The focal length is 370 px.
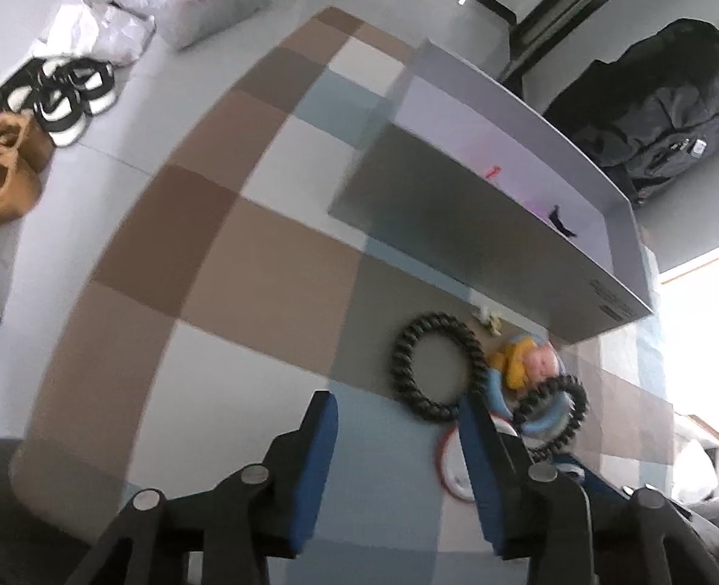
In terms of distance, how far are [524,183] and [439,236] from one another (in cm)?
11.1

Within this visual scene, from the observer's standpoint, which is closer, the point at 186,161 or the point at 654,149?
the point at 186,161

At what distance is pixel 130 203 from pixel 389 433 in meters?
0.611

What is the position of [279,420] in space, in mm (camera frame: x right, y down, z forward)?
(-30, 47, 130)

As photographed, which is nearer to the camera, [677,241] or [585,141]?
[677,241]

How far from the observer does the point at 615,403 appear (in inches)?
8.49

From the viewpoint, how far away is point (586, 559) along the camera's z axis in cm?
4.3

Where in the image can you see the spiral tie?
(436, 366)

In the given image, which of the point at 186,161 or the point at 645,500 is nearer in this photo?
the point at 645,500

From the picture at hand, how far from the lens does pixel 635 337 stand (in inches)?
10.20

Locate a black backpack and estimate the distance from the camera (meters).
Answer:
[675, 106], 0.324 meters

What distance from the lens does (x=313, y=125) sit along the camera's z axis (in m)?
0.192

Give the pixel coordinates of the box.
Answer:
(504, 215)

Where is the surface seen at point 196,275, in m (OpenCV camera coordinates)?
(-0.065, -0.007, 0.138)

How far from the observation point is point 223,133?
0.166m

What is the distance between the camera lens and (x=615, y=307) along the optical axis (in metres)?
0.172

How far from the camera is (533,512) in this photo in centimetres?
6.3

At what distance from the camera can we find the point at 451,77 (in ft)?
0.603

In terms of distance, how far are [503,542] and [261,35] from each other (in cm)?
112.2

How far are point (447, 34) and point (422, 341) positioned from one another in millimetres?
1622
